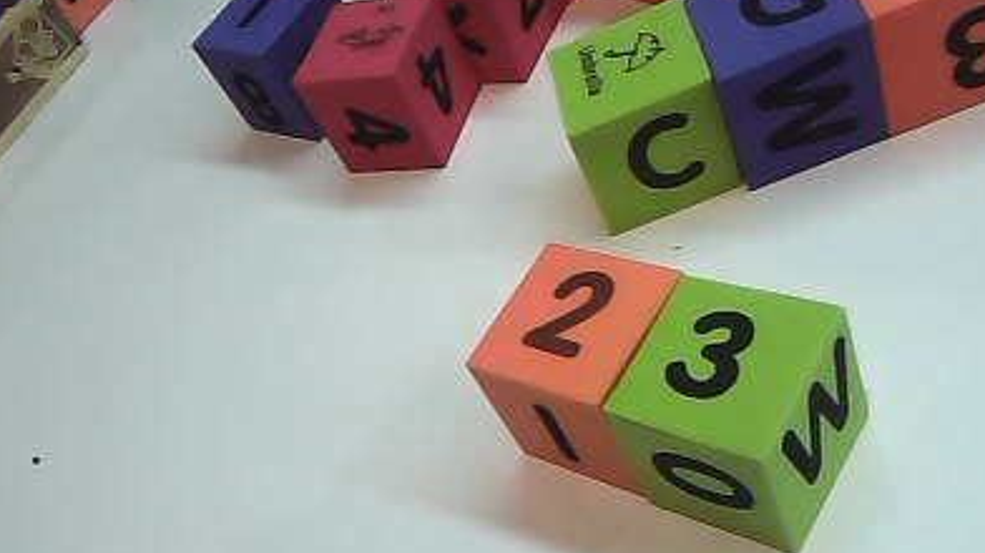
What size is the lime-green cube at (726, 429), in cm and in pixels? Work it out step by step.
Actual span ≈ 6.8 cm
Edge pixels: (687, 513), (790, 297)
Apparent span = √((790 - 687)² + (513 - 297)²) = 239 px
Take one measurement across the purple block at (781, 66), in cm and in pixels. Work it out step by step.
Actual span ≈ 4.9 cm
Edge pixels: (718, 88), (870, 38)
Apparent span = √((870 - 718)² + (88 - 38)²) = 160 px
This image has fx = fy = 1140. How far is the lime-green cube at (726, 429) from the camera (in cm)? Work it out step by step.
Depth = focal length × actual span / apparent span = 1140 × 6.8 / 239 = 32.4 cm
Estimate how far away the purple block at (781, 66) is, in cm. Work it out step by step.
Depth = focal length × actual span / apparent span = 1140 × 4.9 / 160 = 34.9 cm
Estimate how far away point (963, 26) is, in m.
0.363
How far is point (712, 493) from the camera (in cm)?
31.9
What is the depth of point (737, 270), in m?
0.387
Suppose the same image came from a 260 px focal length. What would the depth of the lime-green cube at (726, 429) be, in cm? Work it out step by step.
Depth = focal length × actual span / apparent span = 260 × 6.8 / 239 = 7.4 cm
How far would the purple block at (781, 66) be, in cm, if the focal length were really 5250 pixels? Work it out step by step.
Depth = focal length × actual span / apparent span = 5250 × 4.9 / 160 = 160.8 cm
